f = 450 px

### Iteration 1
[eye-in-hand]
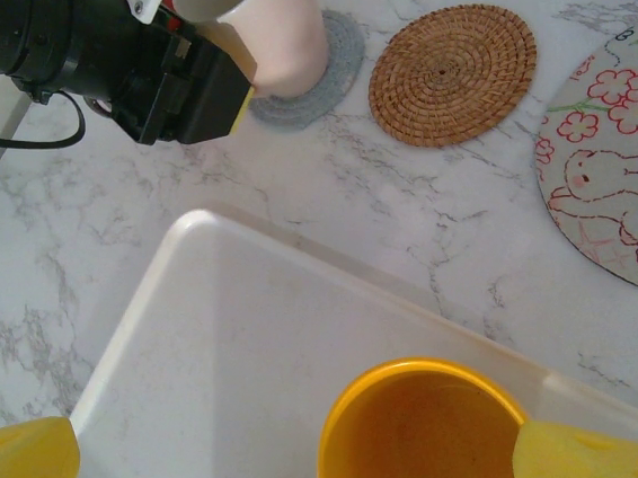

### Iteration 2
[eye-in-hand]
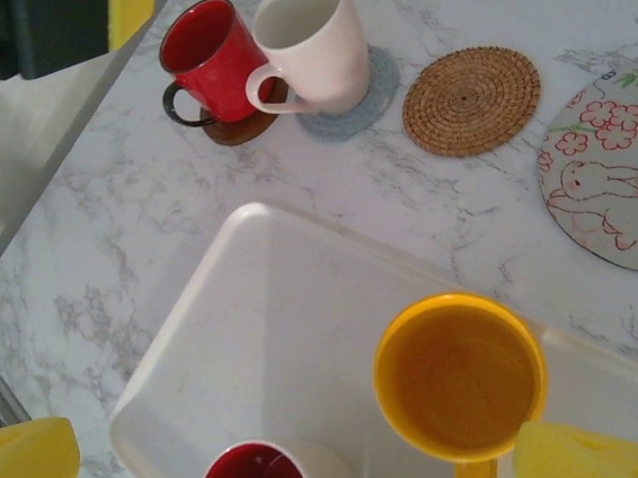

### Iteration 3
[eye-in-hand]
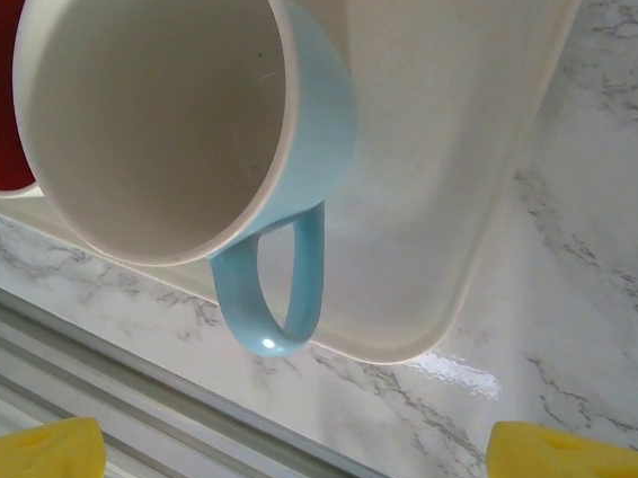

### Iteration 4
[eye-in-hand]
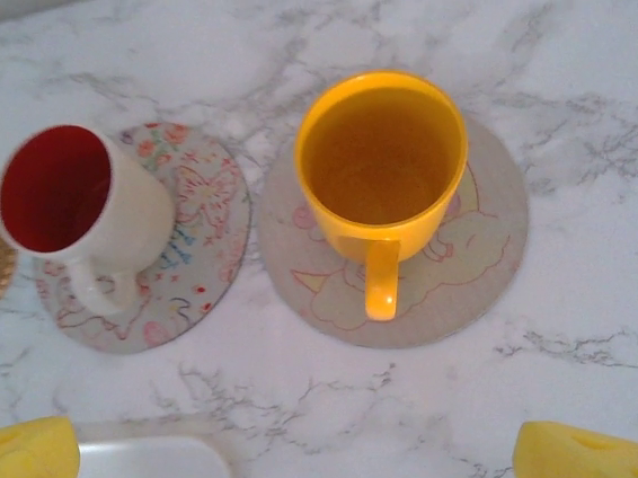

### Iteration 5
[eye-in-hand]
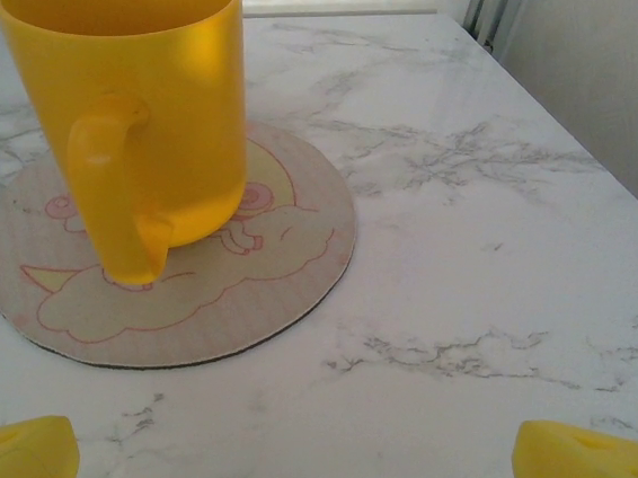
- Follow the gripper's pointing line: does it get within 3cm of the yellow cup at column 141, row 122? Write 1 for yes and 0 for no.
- 0
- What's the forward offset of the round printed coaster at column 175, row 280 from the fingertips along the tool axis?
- 10.5cm
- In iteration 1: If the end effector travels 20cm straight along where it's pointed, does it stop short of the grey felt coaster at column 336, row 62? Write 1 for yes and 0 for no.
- 1
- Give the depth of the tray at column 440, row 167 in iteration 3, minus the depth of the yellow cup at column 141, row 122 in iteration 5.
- 4.3cm
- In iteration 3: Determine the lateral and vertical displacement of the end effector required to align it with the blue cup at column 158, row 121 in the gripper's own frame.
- Left by 4.9cm, then up by 5.5cm
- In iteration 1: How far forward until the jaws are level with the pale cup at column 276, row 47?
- 25.3cm
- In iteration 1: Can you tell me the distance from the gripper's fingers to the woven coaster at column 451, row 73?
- 28.4cm
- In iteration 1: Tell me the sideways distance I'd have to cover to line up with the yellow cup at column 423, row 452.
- Right by 6.8cm
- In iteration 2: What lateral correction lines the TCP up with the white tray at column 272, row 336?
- Left by 2.1cm
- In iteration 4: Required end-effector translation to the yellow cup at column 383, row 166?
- Right by 5.9cm, then up by 1.1cm, then forward by 23.5cm
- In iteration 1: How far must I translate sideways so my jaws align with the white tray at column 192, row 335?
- Left by 8.0cm
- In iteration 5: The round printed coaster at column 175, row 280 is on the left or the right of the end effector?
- Left
